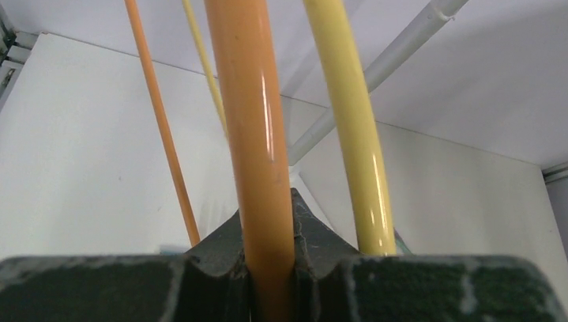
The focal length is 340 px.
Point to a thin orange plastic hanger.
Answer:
[246,104]

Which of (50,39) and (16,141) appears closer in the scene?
(16,141)

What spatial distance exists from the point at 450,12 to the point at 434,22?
0.55 inches

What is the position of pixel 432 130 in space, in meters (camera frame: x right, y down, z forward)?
(0.317, -0.066, 0.728)

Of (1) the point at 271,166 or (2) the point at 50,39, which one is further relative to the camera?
(2) the point at 50,39

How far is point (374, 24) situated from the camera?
478 mm

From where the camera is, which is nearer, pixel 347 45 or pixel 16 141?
pixel 347 45

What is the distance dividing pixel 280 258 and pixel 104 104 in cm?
53.8

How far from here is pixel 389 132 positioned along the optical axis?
2.332ft

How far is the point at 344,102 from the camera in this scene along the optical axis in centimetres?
8.0

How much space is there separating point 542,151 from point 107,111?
0.909m

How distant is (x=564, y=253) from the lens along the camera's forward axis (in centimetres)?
76.2

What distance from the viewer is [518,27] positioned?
1.535ft

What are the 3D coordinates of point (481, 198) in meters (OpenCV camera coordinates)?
(0.424, 0.080, 0.734)

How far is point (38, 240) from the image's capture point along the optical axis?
1.404 ft

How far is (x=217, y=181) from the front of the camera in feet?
1.774

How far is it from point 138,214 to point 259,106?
0.471 meters

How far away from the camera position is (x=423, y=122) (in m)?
0.704
